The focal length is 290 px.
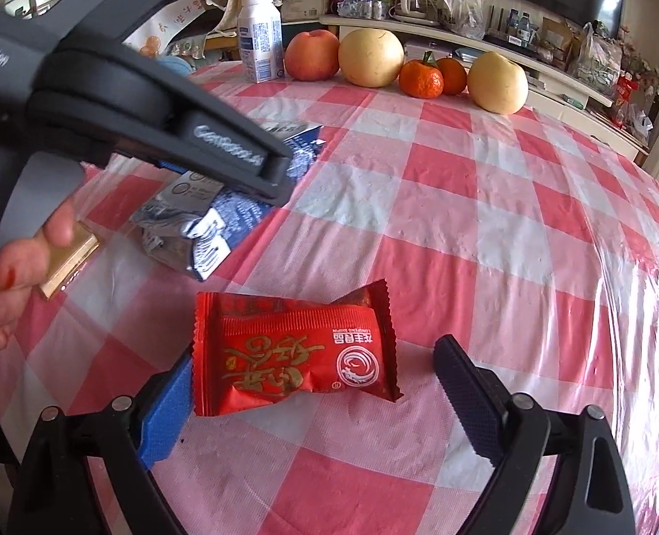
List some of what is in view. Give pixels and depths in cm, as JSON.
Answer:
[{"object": "red snack wrapper", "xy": [279, 330], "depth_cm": 10.1}]

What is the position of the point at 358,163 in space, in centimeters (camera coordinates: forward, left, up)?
(19.9, -2.1, 7.4)

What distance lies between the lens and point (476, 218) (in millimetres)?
167

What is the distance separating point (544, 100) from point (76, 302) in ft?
5.094

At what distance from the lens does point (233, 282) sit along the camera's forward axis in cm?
13.8

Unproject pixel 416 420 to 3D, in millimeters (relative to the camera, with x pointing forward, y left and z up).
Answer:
(100, -34, -60)

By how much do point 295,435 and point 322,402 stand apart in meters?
0.017

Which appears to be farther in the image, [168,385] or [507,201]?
[507,201]

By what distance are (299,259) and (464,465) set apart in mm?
122

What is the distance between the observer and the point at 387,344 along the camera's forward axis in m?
0.104

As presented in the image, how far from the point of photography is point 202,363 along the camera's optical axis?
0.312ft

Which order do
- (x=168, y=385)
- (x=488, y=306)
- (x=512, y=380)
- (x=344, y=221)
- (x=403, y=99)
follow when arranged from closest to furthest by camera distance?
(x=168, y=385), (x=512, y=380), (x=488, y=306), (x=344, y=221), (x=403, y=99)

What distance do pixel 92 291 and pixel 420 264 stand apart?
0.189 m

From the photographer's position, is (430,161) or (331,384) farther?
(430,161)

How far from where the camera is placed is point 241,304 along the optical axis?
0.111m

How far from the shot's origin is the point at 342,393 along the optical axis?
0.108 metres

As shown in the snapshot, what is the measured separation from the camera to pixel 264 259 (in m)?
0.147

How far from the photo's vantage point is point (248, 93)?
0.299 m
